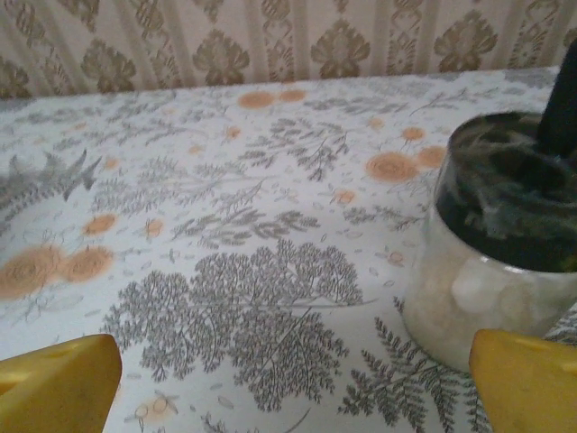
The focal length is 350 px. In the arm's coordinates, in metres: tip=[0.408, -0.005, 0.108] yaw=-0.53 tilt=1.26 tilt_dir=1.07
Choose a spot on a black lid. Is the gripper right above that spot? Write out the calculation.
Black lid: at (480, 231)
Spot straight below the gripper: below the image
Gap right in the image ≈ 0.062 m
Gap up in the image ≈ 0.037 m
Image right, in the arm's axes = (cos(yaw), sin(yaw)) = (cos(-0.53), sin(-0.53)) = (0.863, -0.506)
Image up, in the arm's axes = (-sin(yaw), cos(yaw)) = (0.506, 0.863)
Move = gap right × image right + gap up × image up = 0.062 × (0.863, -0.506) + 0.037 × (0.506, 0.863) = (0.072, 0.001) m
Target = tip + move = (0.408, -0.005) + (0.072, 0.001) = (0.480, -0.004) m
Length of the move = √(0.072² + 0.001²) = 0.072 m
Lined up (within 0.02 m)? 0.072 ≥ 0.02, so no
